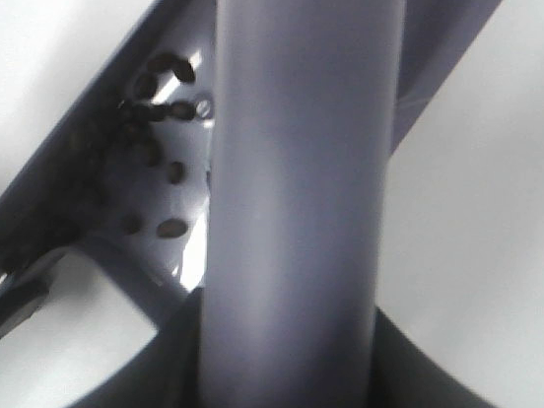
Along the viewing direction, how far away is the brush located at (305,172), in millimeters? 76
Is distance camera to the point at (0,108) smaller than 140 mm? No
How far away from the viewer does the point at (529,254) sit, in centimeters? 19.5
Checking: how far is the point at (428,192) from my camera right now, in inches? 7.8
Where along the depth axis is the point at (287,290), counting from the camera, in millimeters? 78
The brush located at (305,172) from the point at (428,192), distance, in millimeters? 135
